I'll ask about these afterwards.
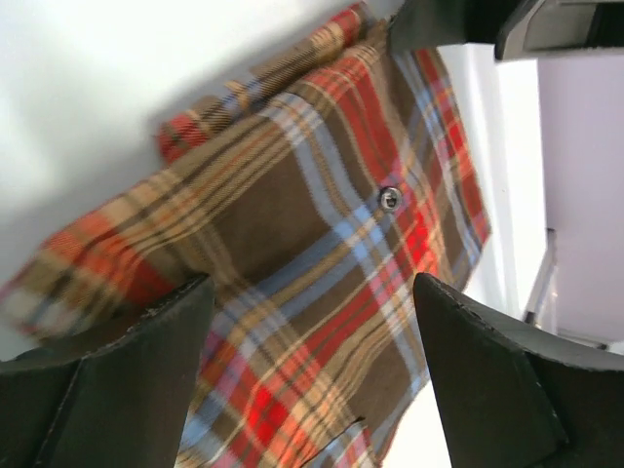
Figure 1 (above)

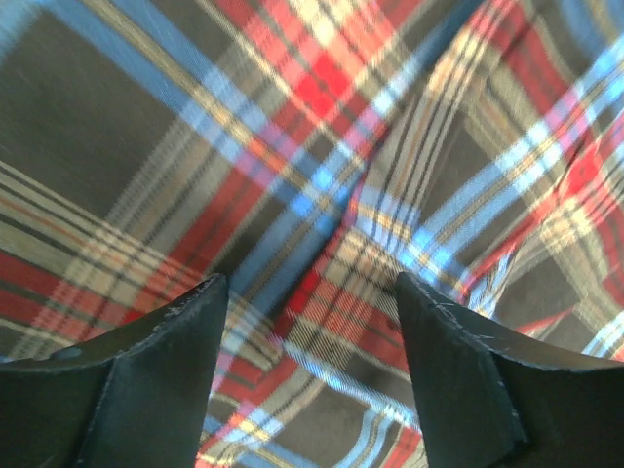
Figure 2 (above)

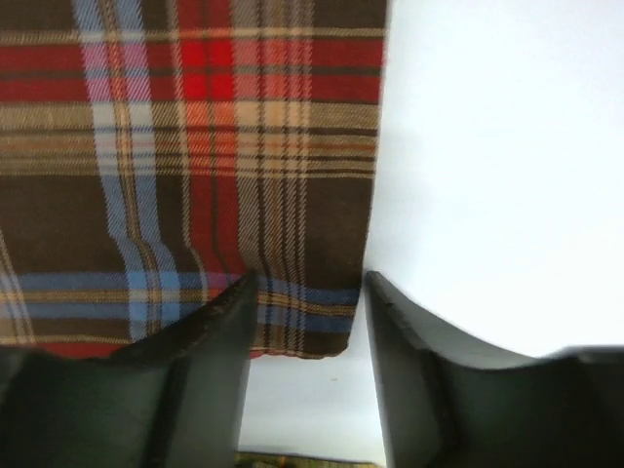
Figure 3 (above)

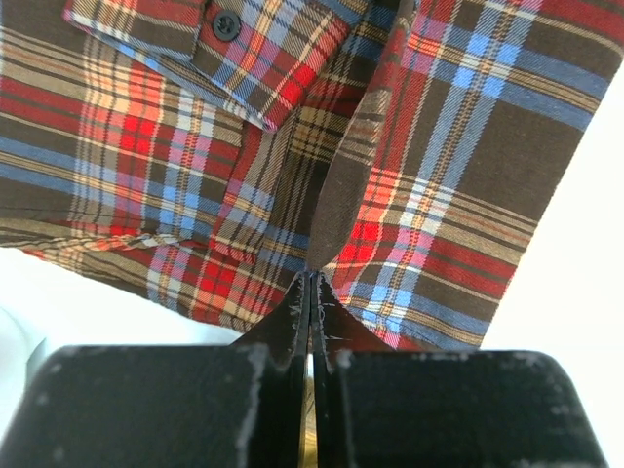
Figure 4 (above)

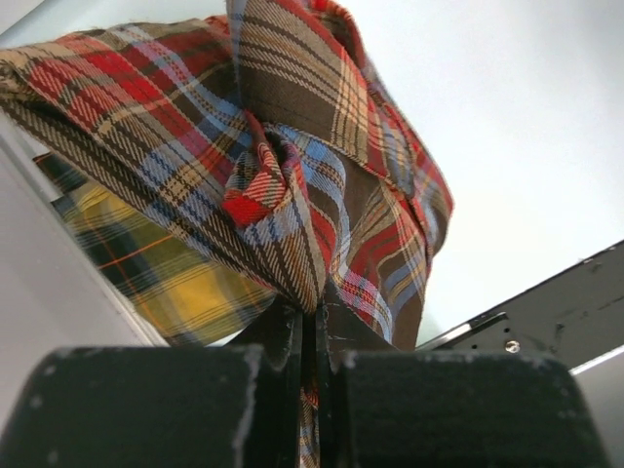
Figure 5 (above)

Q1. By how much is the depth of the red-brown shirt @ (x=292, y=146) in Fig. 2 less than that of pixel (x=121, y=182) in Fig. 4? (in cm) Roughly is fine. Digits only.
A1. 6

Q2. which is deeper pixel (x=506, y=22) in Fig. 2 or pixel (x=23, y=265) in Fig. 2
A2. pixel (x=506, y=22) in Fig. 2

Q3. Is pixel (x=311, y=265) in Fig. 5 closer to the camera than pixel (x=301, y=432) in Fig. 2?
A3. Yes

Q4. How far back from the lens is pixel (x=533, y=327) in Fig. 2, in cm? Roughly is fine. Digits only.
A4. 20

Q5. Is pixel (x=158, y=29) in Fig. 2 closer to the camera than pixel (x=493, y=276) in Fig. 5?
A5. Yes

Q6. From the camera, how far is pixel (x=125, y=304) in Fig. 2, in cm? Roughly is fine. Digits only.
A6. 13

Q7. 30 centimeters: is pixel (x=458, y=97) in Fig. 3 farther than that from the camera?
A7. No

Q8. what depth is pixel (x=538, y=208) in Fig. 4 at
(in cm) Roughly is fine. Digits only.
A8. 17

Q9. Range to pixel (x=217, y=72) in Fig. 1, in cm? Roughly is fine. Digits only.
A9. 16

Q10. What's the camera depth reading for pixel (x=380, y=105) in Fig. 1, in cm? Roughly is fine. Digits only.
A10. 20

